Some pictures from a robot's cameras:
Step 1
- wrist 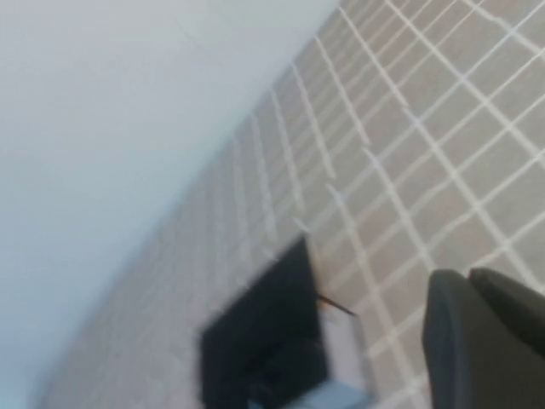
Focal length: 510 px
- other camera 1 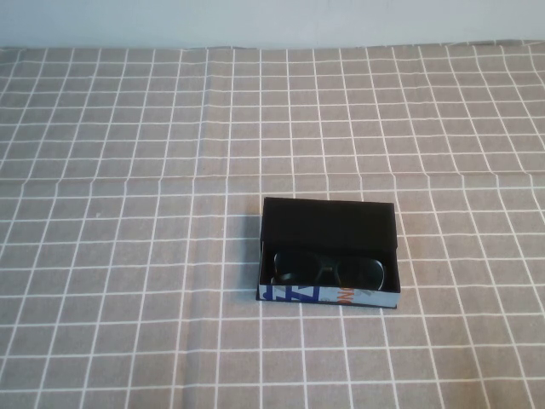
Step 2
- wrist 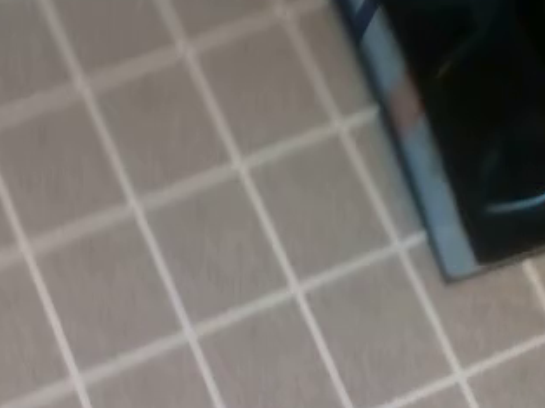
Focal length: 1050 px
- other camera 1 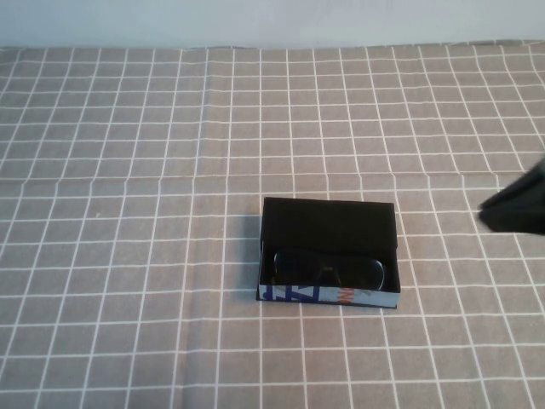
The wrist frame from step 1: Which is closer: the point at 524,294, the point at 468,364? The point at 468,364.
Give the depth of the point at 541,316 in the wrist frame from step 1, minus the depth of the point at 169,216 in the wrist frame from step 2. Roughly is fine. -293 millimetres.
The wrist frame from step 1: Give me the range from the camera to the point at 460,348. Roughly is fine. 69 millimetres.
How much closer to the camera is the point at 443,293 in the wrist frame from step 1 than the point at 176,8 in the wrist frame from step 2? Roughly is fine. 297 millimetres.
